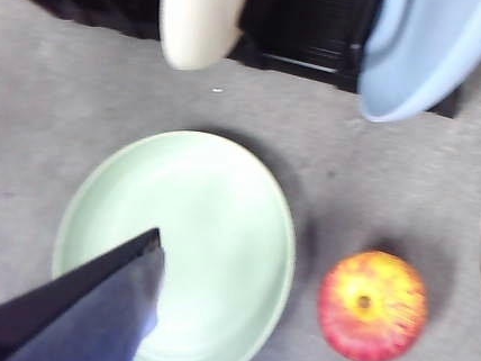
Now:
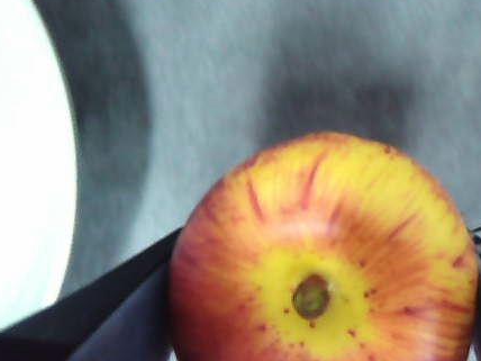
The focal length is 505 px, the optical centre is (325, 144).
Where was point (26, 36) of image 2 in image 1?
[277, 215]
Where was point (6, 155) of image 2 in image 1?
[257, 261]
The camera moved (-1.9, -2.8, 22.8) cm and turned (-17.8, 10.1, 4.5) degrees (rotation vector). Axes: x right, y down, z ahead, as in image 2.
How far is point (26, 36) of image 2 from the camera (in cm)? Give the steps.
Same point in image 1: (277, 215)
Lens distortion: small
Corrected for the turn = (277, 215) rotated by (17.8, -10.1, -4.5) degrees = (183, 64)
Parallax in x = 183 − 26 = 157 px
Pixels from centre = 183 − 325 = -142 px
Depth = (focal length × move right − pixels from centre × move ahead) / parallax = (505 × (-1.9) − (-142) × 22.8) / 157 = (-959.5 − (-3237.6)) / 157 = 2278.1 / 157 = 14.5 cm
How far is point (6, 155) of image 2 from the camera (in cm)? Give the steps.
Same point in image 1: (257, 261)
Lens distortion: small
Corrected for the turn = (257, 261) rotated by (17.8, -10.1, -4.5) degrees = (169, 112)
Parallax in x = 169 − 6 = 163 px
Pixels from centre = 169 − 325 = -156 px
Depth = (focal length × move right − pixels from centre × move ahead) / parallax = (505 × (-1.9) − (-156) × 22.8) / 163 = (-959.5 − (-3556.8)) / 163 = 2597.3 / 163 = 15.9 cm
